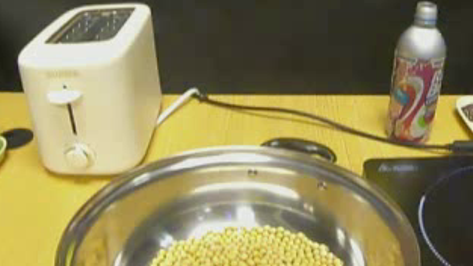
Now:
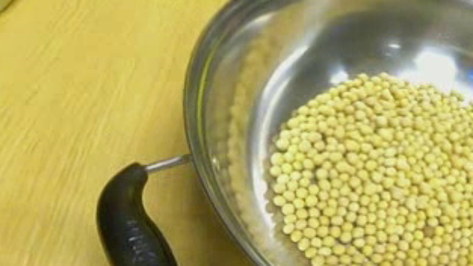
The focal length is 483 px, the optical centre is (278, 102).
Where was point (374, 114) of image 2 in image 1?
[209, 264]
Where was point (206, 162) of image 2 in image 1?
out of view
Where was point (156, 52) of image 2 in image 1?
hidden
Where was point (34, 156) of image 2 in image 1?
out of view
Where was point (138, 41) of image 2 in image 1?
[58, 224]
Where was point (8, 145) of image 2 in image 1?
out of view
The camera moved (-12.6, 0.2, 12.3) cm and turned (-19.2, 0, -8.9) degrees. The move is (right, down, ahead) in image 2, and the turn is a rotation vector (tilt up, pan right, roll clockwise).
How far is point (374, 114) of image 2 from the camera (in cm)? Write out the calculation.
Same point in image 1: (209, 264)
Lens distortion: too large to triangulate
Depth by eye ≈ 28.1 cm
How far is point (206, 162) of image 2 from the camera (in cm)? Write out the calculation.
Same point in image 1: out of view, so can't triangulate
Depth by eye ≈ 18.1 cm
